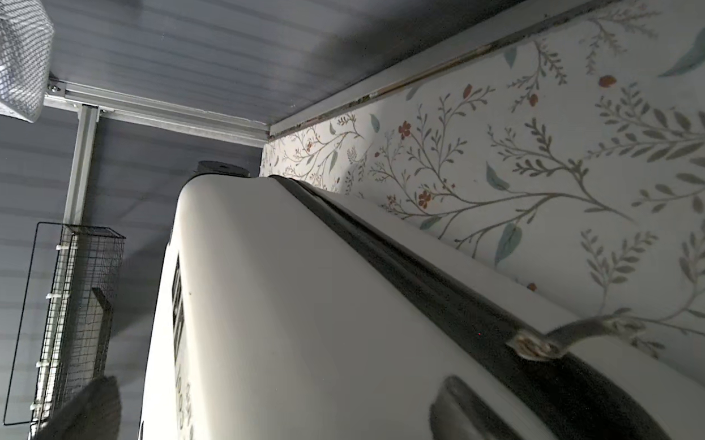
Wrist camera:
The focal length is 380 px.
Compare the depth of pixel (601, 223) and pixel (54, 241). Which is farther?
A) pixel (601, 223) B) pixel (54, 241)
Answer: B
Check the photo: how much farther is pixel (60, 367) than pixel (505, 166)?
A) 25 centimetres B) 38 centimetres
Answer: B
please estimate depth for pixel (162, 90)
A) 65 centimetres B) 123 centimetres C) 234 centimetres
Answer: A
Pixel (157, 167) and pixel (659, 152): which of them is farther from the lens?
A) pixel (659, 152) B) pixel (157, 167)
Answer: B
